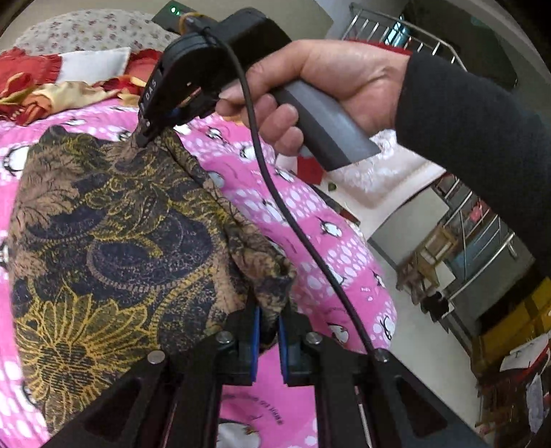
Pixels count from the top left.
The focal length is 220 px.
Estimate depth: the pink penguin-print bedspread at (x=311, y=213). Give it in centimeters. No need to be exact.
around 41 centimetres
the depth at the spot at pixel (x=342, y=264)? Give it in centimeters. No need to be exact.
around 36 centimetres
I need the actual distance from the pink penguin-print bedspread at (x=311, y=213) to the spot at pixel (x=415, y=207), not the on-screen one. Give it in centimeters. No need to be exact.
around 158 centimetres
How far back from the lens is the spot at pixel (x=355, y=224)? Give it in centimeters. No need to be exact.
around 64 centimetres
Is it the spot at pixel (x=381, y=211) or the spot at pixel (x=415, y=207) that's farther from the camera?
the spot at pixel (x=415, y=207)
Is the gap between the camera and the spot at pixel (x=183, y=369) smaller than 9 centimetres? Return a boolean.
true
